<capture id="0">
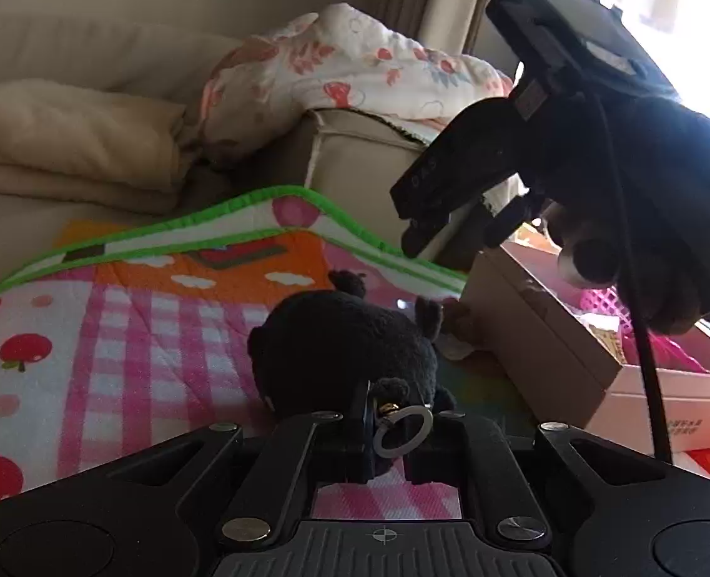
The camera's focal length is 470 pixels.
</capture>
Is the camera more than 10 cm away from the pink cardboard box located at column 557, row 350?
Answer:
yes
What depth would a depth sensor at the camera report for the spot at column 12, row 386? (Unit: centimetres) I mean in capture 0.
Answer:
17.0 cm
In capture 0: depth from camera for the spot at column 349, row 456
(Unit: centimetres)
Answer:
9.7 cm
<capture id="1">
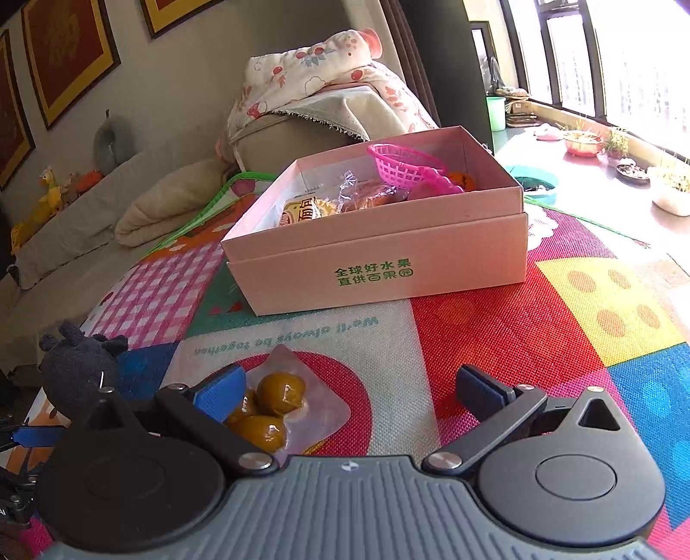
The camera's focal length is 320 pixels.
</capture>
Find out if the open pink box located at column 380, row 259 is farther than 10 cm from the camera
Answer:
yes
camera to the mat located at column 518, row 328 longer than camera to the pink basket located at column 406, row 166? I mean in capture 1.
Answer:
no
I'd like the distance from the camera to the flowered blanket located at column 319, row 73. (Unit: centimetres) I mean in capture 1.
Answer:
45.5 cm
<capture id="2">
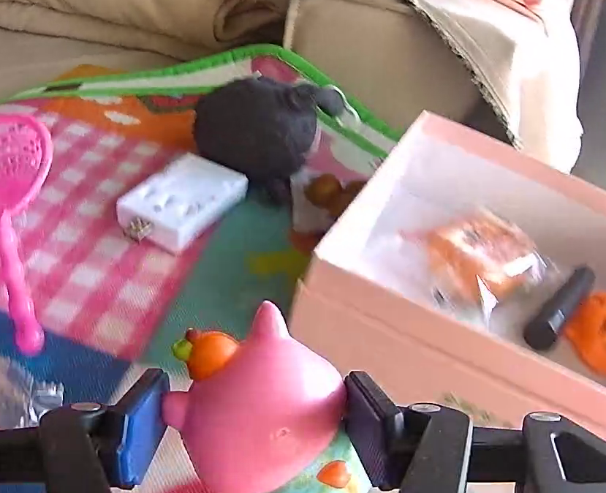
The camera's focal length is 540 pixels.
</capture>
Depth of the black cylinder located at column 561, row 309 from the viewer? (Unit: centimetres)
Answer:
29.9 cm
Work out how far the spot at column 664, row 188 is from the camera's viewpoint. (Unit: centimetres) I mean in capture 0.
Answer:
14.9 cm
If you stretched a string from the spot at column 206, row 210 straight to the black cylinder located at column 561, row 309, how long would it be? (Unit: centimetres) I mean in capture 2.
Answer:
22.1 cm
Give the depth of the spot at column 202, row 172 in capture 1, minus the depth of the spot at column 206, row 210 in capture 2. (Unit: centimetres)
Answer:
38.3 cm
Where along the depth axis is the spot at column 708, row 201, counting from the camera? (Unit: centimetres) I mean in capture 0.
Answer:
13.9 cm
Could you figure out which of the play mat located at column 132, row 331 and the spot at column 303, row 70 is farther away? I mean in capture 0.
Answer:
the spot at column 303, row 70
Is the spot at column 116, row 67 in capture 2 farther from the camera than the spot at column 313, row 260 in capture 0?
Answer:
yes
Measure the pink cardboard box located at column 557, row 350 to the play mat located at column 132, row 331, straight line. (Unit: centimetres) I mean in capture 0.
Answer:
25.2 cm
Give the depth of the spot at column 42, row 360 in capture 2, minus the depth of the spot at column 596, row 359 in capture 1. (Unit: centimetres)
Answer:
10.2 cm
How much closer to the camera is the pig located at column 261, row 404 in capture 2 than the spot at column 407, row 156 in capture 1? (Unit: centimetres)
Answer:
20.1 cm
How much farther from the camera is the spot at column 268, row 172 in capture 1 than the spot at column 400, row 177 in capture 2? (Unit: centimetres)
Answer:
12.8 cm
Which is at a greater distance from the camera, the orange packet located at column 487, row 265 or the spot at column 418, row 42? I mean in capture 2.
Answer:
the spot at column 418, row 42
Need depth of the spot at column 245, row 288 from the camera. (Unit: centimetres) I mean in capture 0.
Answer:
33.2 cm
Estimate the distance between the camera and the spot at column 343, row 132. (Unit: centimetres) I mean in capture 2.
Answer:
46.4 cm
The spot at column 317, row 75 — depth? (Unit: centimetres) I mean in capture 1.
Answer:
45.5 cm
